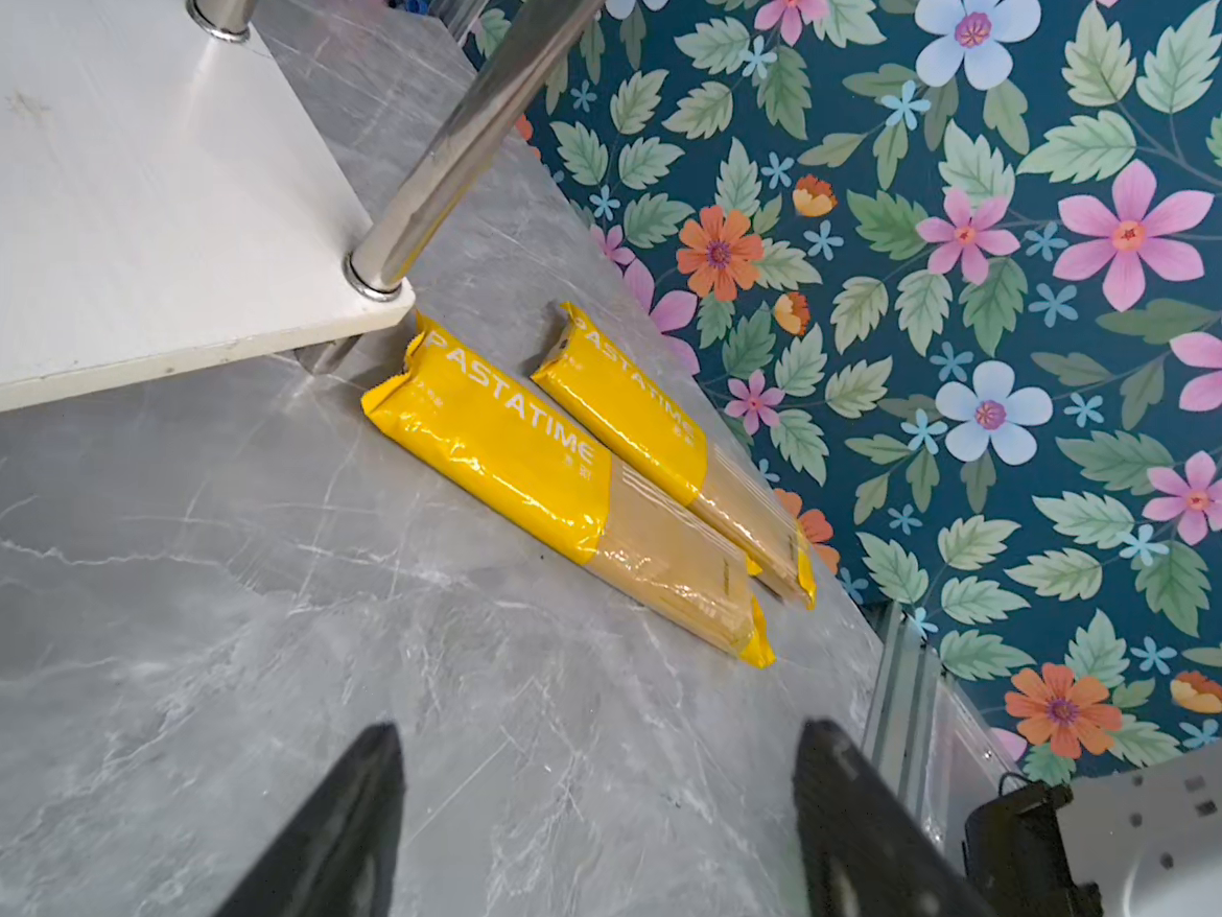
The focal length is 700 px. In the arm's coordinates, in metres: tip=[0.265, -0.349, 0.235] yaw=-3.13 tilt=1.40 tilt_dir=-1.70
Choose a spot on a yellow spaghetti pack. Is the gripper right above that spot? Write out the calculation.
Yellow spaghetti pack: pixel (455, 409)
Spot straight below the gripper: below the picture
Offset right in the picture ≈ 0.045 m
Offset up in the picture ≈ 0.247 m
Picture right, in the arm's axes = (cos(yaw), sin(yaw)) = (cos(-3.13), sin(-3.13)) = (-1.000, -0.012)
Picture up, in the arm's axes = (-sin(yaw), cos(yaw)) = (0.012, -1.000)
Move = offset right * picture right + offset up * picture up = 0.045 * (-1.000, -0.012) + 0.247 * (0.012, -1.000) = (-0.042, -0.248) m
Target = tip + move = (0.265, -0.349) + (-0.042, -0.248) = (0.223, -0.597) m
Distance to move = sqrt((-0.042)^2 + (-0.248)^2) = 0.252 m
Lined up (within 0.02 m)? 0.252 >= 0.02, so no
